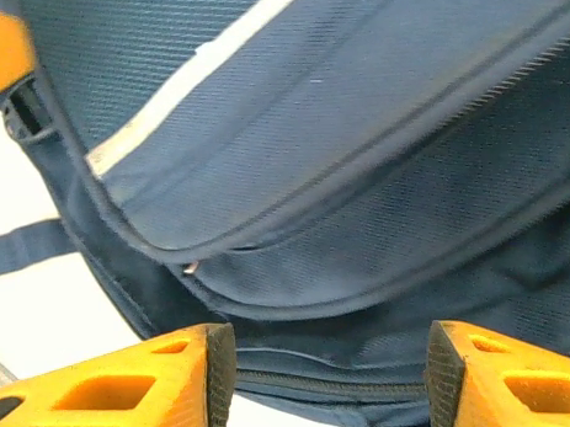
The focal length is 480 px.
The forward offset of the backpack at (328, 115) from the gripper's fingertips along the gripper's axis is 40 millimeters.
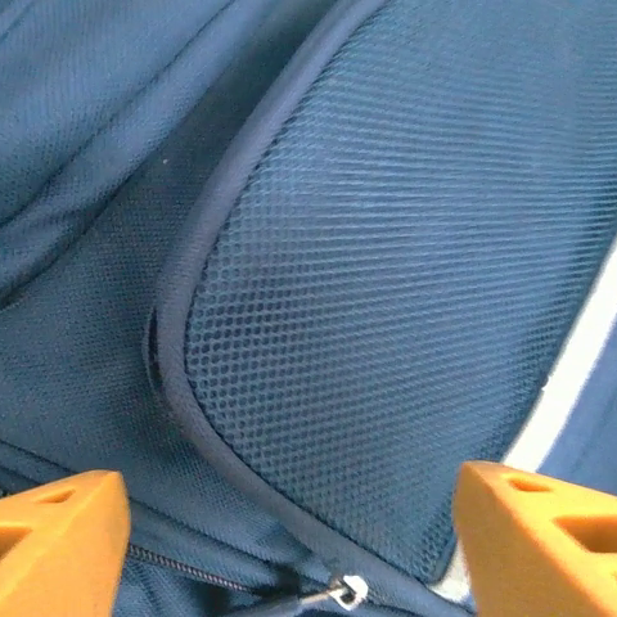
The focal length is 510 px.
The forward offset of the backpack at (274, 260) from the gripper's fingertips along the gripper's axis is 26 millimeters.
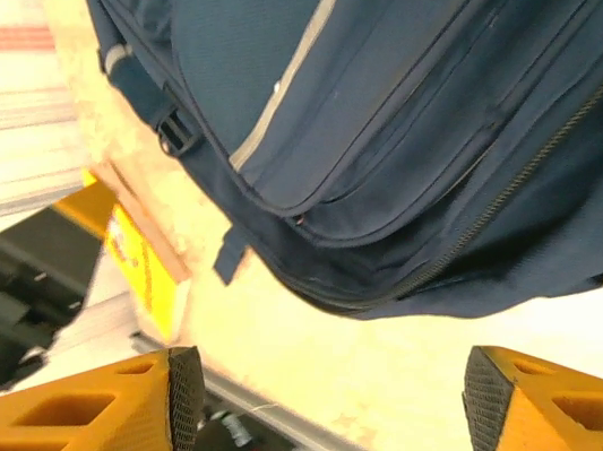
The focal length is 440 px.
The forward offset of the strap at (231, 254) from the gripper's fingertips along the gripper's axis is 269 millimeters.
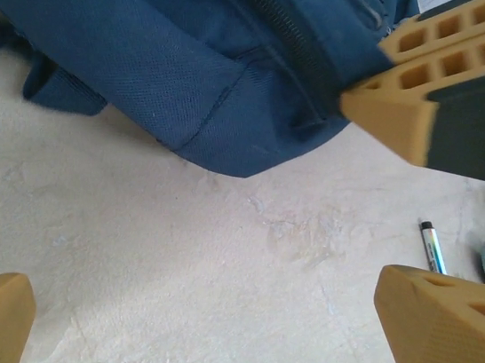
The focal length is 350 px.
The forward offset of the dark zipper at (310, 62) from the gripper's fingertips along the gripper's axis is 62 millimeters.
